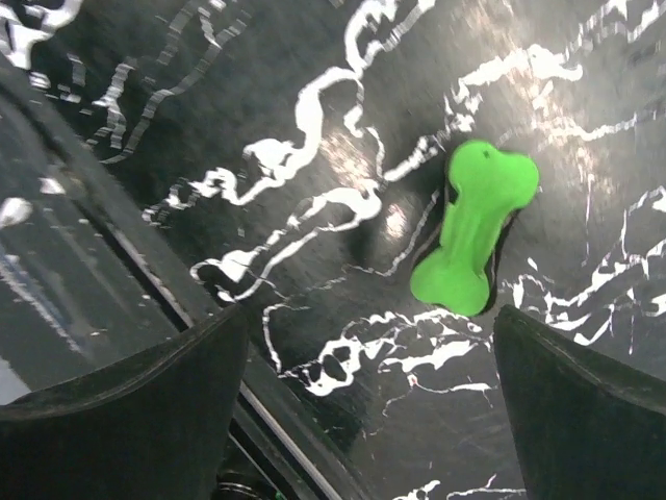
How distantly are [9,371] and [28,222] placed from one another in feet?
0.35

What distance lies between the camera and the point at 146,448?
86mm

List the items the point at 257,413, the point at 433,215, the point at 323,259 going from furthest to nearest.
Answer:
the point at 257,413
the point at 323,259
the point at 433,215

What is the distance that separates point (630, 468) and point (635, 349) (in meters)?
0.17

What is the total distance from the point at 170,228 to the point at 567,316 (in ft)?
0.68

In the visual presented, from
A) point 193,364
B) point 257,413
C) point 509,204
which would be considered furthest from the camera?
point 257,413

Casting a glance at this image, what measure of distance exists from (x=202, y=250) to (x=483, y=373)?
16.0cm

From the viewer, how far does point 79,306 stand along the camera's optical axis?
282mm

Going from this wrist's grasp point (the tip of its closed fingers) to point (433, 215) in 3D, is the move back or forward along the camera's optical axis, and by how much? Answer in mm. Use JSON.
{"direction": "forward", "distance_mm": 59}

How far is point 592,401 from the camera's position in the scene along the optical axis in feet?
0.25

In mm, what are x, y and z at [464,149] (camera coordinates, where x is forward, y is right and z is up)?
(178, 53, 40)

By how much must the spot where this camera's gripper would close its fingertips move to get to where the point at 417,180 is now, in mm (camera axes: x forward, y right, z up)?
(57, 33, 51)

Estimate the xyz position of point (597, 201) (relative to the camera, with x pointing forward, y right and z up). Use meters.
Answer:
(0.187, 0.116, 0.021)

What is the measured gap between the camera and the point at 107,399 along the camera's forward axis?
0.08 m

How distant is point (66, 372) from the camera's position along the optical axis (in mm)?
297

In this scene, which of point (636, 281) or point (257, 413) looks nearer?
point (636, 281)

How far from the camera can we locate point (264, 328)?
25.1 centimetres

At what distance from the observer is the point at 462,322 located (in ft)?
0.72

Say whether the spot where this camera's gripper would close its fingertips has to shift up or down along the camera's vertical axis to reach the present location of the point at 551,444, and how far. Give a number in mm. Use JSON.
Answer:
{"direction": "down", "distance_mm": 24}

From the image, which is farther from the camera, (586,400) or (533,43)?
(533,43)

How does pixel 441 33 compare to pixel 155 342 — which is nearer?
pixel 441 33

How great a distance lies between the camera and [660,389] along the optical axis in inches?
2.91

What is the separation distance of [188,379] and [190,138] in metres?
0.16

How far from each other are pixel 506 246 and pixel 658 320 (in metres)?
0.08

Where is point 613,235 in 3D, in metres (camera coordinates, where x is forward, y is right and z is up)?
(0.189, 0.125, 0.006)

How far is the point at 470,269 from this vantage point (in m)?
0.19

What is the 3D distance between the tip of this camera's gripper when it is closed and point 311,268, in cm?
8.6
